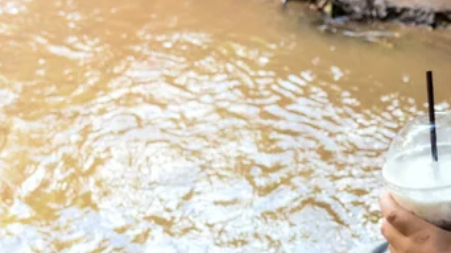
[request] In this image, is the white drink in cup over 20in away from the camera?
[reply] Yes
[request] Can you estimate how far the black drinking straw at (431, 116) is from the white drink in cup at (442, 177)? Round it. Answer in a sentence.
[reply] As the crow flies, the white drink in cup at (442, 177) to the black drinking straw at (431, 116) is 2in.
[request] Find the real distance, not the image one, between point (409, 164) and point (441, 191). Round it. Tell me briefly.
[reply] As the crow flies, point (409, 164) to point (441, 191) is 2in.
